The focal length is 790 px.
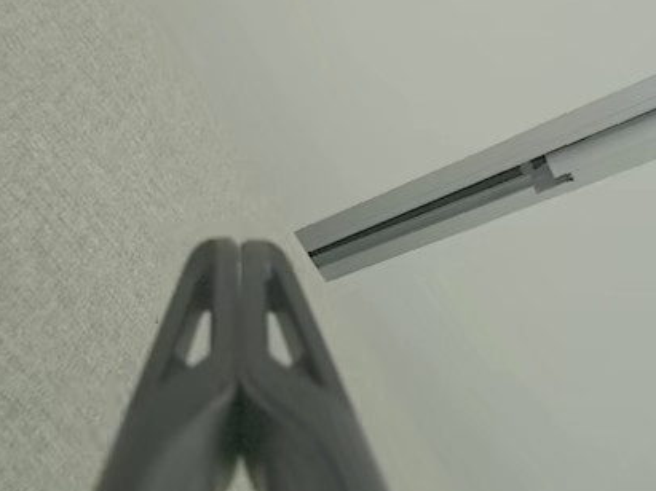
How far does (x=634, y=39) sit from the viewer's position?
67.5cm

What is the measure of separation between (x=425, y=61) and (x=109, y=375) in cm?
52.1

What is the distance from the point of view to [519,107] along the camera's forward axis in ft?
2.33

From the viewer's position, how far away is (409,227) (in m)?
0.79

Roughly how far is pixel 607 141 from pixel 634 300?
174mm

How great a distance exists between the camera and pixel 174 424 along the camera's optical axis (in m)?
0.07

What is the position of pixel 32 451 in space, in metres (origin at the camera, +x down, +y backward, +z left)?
(0.054, -0.200, 0.077)

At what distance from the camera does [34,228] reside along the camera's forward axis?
233 millimetres

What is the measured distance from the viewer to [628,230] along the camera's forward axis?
0.77 meters

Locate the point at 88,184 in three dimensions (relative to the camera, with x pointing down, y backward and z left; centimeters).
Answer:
(-2.2, -27.0, 8.5)

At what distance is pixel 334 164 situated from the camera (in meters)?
0.75

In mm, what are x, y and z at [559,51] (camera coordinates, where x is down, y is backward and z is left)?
(-167, -683, -198)

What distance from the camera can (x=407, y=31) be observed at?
2.233 feet

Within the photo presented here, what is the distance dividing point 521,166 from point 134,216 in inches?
21.04

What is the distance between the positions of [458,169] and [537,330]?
202 millimetres

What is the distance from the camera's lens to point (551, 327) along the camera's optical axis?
0.83 m

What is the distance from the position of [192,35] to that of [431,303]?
365mm
